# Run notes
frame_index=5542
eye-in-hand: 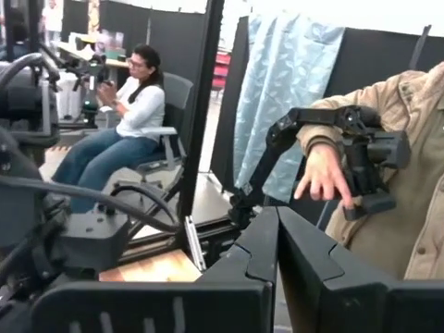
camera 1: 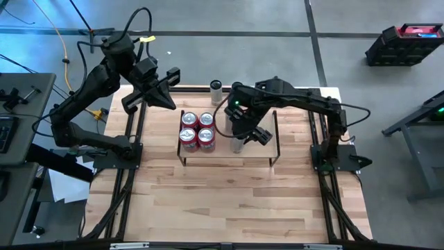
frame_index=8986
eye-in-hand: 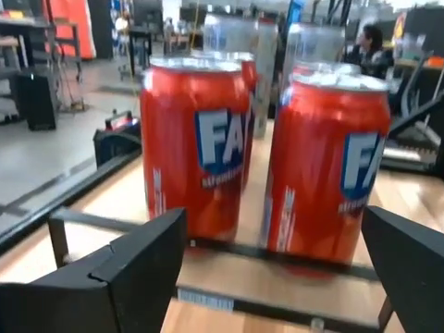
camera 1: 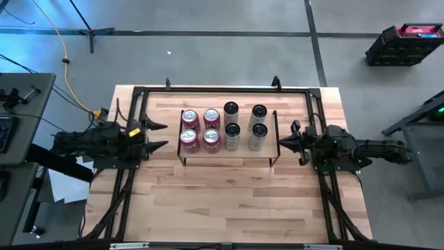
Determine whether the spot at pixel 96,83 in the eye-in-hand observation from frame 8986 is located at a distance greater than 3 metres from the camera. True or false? True.
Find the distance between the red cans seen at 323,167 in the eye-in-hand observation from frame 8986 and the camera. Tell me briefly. 0.15 metres, roughly.
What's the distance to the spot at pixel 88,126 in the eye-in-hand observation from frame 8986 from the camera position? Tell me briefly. 3.47 metres.
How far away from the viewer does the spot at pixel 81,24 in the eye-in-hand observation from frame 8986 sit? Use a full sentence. The camera is 5.44 metres from the spot at pixel 81,24 in the eye-in-hand observation from frame 8986.
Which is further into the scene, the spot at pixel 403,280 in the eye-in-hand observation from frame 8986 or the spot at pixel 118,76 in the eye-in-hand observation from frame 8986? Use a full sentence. The farther one is the spot at pixel 118,76 in the eye-in-hand observation from frame 8986.
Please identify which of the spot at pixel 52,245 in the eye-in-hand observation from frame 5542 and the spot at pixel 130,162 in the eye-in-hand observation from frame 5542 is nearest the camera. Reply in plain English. The spot at pixel 52,245 in the eye-in-hand observation from frame 5542, I think.
